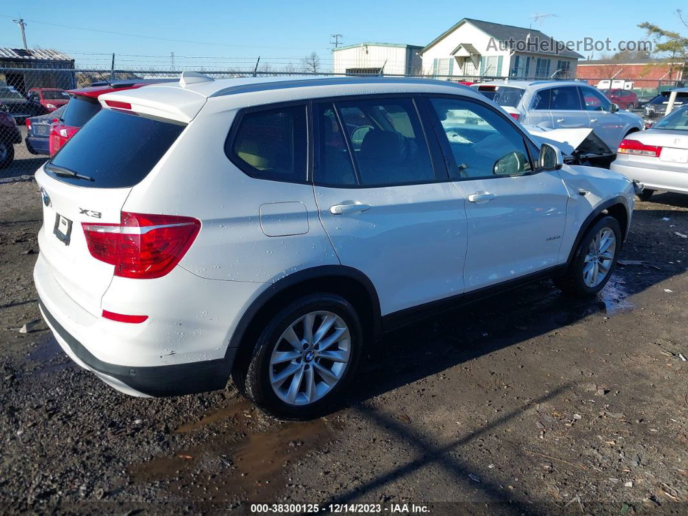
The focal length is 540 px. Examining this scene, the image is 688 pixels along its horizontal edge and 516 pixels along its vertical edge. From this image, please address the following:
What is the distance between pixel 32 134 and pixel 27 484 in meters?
10.2

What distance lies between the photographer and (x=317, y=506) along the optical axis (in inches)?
102

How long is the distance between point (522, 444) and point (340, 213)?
1.66 metres

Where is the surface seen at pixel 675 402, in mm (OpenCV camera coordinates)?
(2158, 941, 3531)

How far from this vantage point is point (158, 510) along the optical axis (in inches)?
99.9

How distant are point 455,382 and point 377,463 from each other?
1.03 meters

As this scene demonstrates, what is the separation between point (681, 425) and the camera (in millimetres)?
3281

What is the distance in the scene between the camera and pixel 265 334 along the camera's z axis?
2.91m

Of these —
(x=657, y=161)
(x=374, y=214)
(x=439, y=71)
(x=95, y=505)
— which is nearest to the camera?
(x=95, y=505)

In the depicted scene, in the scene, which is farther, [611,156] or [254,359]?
[611,156]

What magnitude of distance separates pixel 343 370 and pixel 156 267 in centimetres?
137

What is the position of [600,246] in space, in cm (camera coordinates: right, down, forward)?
(240, -11, 507)

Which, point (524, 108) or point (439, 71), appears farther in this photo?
point (439, 71)

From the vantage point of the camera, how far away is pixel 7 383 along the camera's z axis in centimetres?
352

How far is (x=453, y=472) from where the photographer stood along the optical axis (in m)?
2.85

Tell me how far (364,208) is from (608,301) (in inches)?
129

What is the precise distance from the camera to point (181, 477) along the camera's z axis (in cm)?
275

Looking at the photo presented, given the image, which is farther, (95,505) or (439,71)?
(439,71)

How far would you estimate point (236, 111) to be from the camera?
2.84 m

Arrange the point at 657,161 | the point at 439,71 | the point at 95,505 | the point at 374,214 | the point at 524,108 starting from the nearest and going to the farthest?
the point at 95,505 < the point at 374,214 < the point at 657,161 < the point at 524,108 < the point at 439,71

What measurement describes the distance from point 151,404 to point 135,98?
183 centimetres

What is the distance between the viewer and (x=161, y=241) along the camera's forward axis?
2529 mm

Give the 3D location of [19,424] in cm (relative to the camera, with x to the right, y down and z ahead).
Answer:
(-185, 95, 311)
